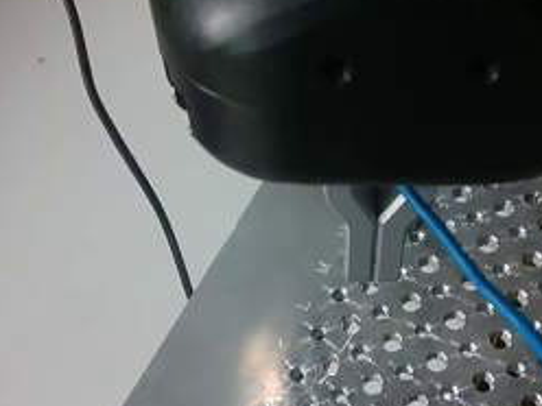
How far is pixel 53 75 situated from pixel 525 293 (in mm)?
1232

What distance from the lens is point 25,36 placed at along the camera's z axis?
1422mm

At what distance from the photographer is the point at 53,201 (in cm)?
119.8

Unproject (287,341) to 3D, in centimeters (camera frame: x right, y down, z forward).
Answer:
(0.7, 6.0, 28.6)

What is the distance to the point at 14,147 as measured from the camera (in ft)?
4.186

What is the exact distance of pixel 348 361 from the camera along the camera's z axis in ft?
0.906

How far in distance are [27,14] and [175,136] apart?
1.613ft

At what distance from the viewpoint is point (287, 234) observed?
313 mm

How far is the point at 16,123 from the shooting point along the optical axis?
4.278 ft

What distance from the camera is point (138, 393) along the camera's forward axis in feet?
0.941

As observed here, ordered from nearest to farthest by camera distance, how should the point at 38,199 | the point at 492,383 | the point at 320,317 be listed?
the point at 492,383 < the point at 320,317 < the point at 38,199

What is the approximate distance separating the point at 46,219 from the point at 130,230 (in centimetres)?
15.4

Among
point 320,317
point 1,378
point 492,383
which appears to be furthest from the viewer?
point 1,378

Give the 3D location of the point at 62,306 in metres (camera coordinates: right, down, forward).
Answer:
(-0.334, 0.167, 1.093)

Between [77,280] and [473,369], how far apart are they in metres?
0.938

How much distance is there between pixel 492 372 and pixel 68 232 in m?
0.998

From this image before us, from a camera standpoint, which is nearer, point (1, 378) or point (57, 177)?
point (1, 378)

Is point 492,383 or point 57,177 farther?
point 57,177

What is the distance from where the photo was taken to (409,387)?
266mm

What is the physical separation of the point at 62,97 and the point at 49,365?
0.530m

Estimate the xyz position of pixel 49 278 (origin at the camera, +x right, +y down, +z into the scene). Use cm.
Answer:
(-36.3, 12.5, 112.3)

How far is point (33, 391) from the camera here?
3.388ft

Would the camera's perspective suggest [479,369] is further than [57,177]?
No
